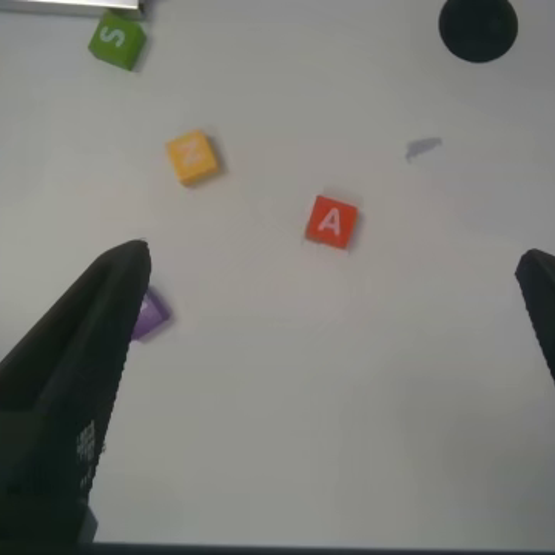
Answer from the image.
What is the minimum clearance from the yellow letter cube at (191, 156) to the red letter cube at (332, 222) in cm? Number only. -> 7.1
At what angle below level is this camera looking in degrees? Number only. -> 85
